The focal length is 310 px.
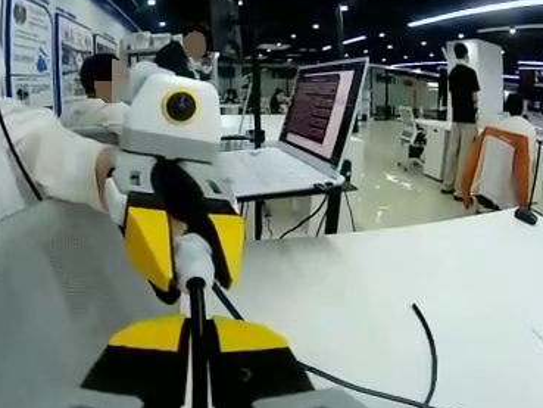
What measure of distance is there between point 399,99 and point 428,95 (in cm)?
60.4

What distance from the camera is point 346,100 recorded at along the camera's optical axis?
0.60 m

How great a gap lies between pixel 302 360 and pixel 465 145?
312.4 cm

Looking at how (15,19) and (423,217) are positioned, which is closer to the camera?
(15,19)

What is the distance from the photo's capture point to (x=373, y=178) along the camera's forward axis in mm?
3813

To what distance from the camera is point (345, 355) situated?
37.6cm

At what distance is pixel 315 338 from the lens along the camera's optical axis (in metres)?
0.41

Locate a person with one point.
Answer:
(464,106)

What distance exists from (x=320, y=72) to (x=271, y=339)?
736 millimetres

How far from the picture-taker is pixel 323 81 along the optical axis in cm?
69.9

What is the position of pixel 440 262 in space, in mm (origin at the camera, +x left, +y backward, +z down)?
(-373, -592, 130)

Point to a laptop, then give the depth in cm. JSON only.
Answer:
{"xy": [321, 112], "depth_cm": 68.6}

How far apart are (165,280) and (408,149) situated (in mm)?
4697

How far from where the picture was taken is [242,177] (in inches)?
25.26

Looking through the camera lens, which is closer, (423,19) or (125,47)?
(125,47)

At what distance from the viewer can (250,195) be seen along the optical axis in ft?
1.82

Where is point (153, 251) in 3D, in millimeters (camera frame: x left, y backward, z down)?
(59, -148, 25)

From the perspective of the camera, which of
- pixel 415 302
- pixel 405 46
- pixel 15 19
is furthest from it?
pixel 405 46

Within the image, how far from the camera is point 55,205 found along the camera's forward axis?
258mm
